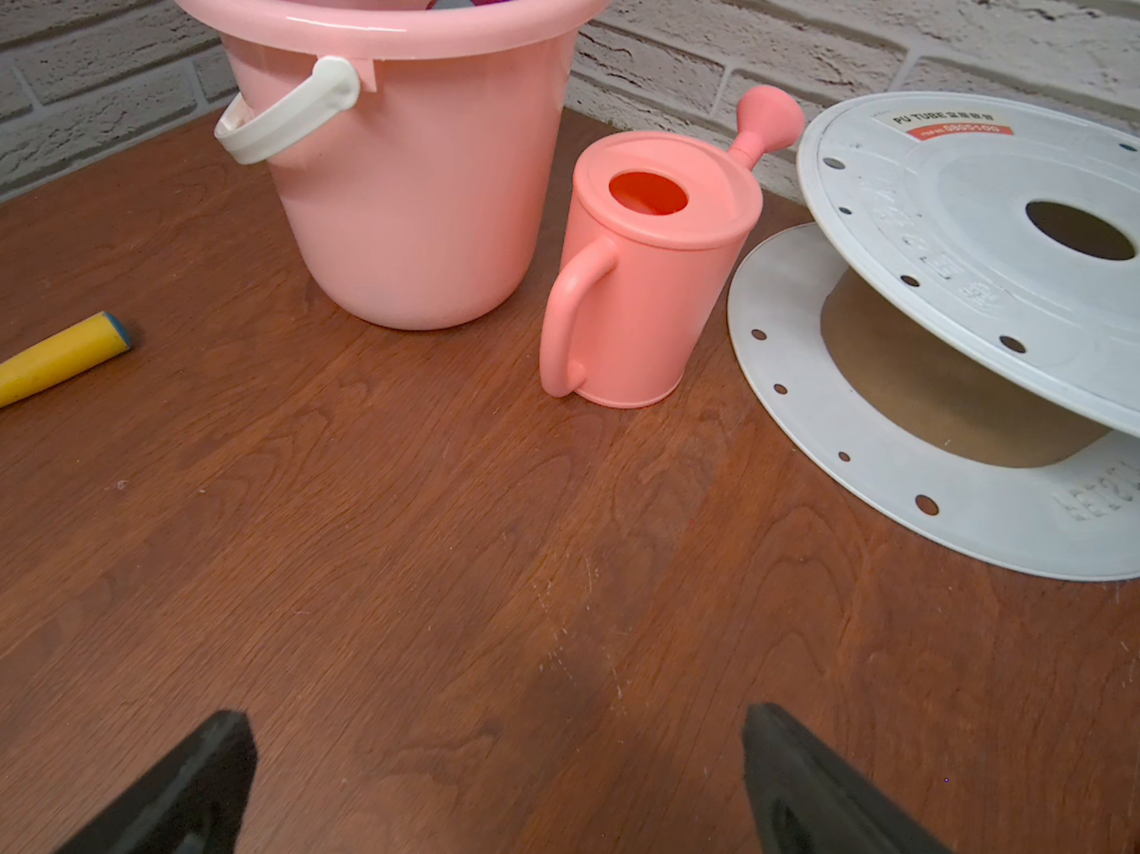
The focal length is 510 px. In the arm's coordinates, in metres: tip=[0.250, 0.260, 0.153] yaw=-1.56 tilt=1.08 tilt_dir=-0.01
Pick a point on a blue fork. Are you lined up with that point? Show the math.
Blue fork: at (80, 343)
Going straight down, the gripper lands at: (494, 794)
Gap right in the image ≈ -0.260 m
Gap up in the image ≈ 0.218 m
Image right, in the arm's axes = (cos(yaw), sin(yaw)) = (cos(-1.56), sin(-1.56)) = (0.011, -1.000)
Image up, in the arm's axes = (-sin(yaw), cos(yaw)) = (1.000, 0.011)
Move = gap right · image right + gap up · image up = -0.260 · (0.011, -1.000) + 0.218 · (1.000, 0.011) = (0.215, 0.262) m
New position = tip + move = (0.250, 0.260) + (0.215, 0.262) = (0.465, 0.522) m
Length of the move = √(0.215² + 0.262²) = 0.339 m
Lined up (within 0.02 m)? 0.339 ≥ 0.02, so no
